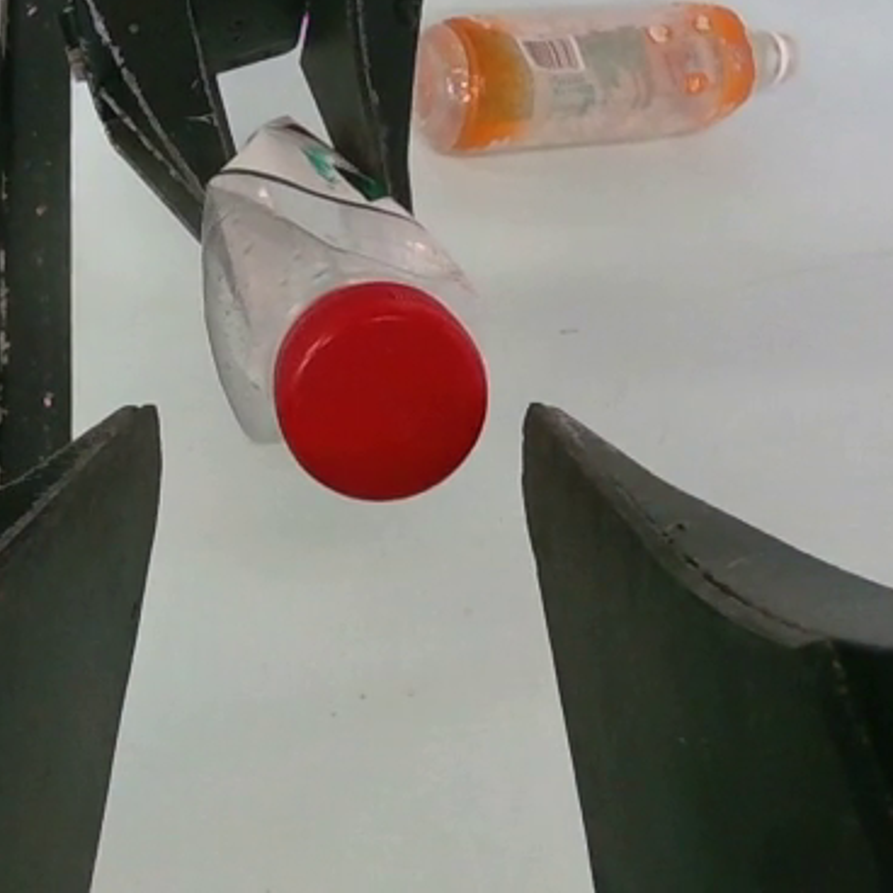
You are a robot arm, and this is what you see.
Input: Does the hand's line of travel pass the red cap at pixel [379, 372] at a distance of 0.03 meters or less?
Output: yes
